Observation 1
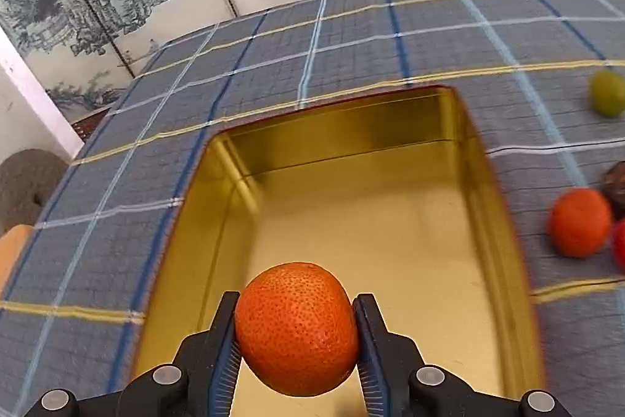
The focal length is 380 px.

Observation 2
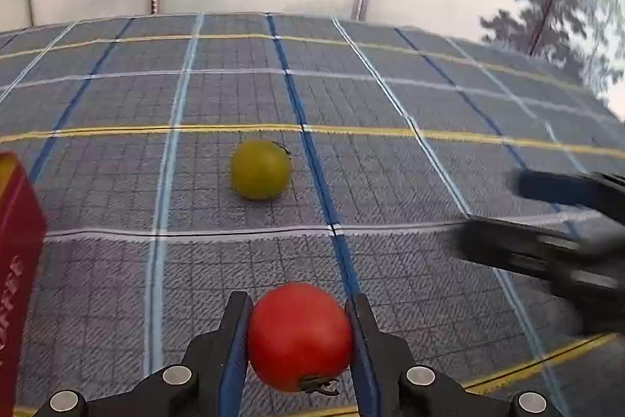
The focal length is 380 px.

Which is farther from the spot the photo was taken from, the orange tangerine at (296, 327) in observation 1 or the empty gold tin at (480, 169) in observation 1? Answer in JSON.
{"answer": "empty gold tin"}
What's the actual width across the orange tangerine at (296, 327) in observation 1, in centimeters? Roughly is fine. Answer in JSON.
{"answer_cm": 3}
